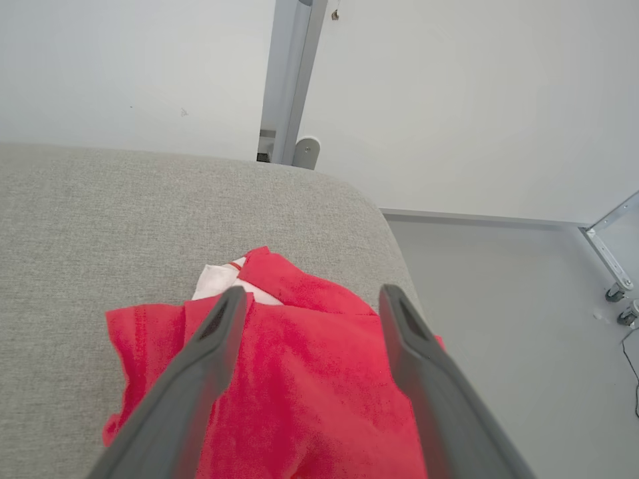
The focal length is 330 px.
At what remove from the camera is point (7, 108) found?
14.96 inches

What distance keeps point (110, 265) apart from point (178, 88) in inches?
11.22

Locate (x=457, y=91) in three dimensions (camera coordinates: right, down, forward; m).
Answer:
(0.273, -0.292, 0.658)

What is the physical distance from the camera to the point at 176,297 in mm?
253

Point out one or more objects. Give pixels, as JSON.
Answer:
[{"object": "floor", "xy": [511, 333]}]

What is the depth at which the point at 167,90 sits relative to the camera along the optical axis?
427 millimetres

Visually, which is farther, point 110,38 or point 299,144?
point 299,144

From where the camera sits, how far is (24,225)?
0.826 ft

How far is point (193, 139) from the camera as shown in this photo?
494 millimetres

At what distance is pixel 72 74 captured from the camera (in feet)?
1.238

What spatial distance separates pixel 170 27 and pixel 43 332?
1.157 feet

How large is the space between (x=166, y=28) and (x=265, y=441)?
43.5cm

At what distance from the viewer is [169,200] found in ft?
1.040

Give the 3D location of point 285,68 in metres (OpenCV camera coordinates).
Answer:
(-0.054, -0.272, 0.520)

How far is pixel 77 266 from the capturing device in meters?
0.243

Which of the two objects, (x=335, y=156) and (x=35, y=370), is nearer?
(x=35, y=370)

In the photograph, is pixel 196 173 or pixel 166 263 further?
pixel 196 173

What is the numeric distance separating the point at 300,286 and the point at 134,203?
177 millimetres
